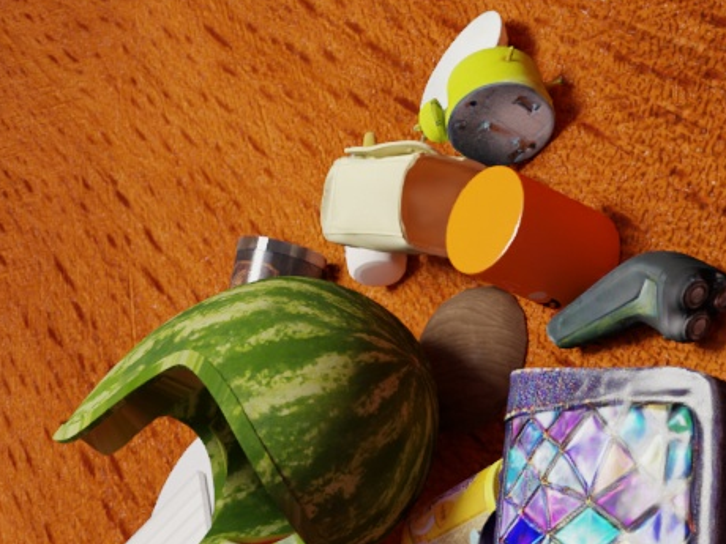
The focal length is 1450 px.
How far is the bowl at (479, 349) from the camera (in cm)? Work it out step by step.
Edges: (473, 287), (473, 429)
Physical size ~ 10.7 cm
Size in the image = 429 - 287 = 142 px
Distance = focal length * physical size / size in the image = 1450 * 10.7 / 142 = 109.3 cm
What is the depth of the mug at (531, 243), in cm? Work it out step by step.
Edges: (458, 196), (612, 269)
Physical size ~ 12.0 cm
Size in the image = sqrt((612 - 458)**2 + (269 - 196)**2) = 170 px
Distance = focal length * physical size / size in the image = 1450 * 12.0 / 170 = 102.4 cm
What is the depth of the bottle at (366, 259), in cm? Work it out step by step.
Edges: (351, 149), (386, 287)
Physical size ~ 11.9 cm
Size in the image = sqrt((386 - 351)**2 + (287 - 149)**2) = 142 px
Distance = focal length * physical size / size in the image = 1450 * 11.9 / 142 = 121.5 cm
